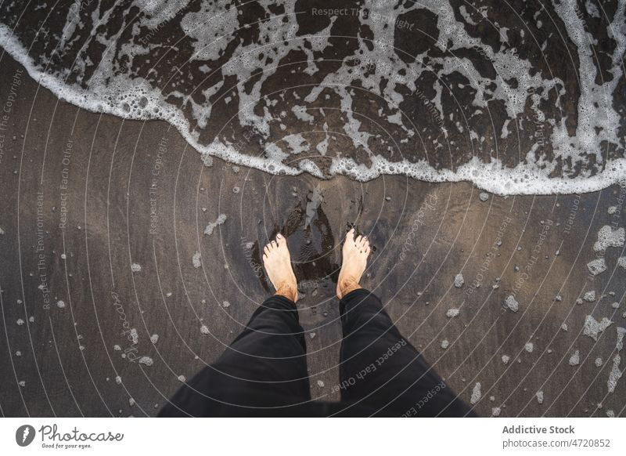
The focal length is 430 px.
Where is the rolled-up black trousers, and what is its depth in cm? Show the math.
Position in the image: (286, 373)
Edge pixels: (170, 399), (431, 368)
Span in pixels = sqrt((431 - 170)^2 + (399 - 368)^2) = 263 px
Physical span ≈ 50.0 cm
Depth = focal length * physical span / span in pixels = 430 * 50.0 / 263 = 81.7 cm
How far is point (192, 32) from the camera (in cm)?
87.1
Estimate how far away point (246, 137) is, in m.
0.874
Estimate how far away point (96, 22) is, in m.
0.869
